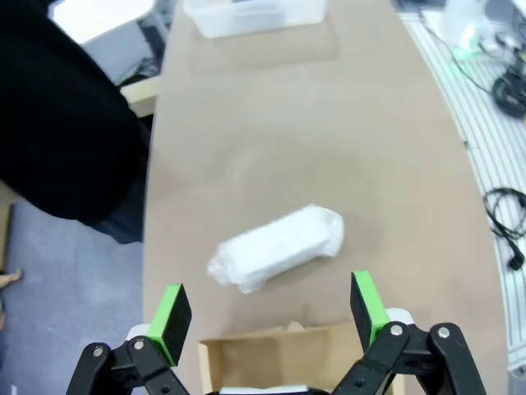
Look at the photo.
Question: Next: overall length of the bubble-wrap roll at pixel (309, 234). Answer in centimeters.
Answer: About 17.8 cm.

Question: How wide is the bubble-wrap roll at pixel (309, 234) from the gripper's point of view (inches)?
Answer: About 2.7 in.

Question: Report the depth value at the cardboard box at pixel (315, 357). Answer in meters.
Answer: About 0.389 m.

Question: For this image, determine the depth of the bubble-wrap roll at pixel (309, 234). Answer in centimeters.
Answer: About 37.5 cm.

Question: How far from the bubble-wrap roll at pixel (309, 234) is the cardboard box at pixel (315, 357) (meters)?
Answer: About 0.185 m.

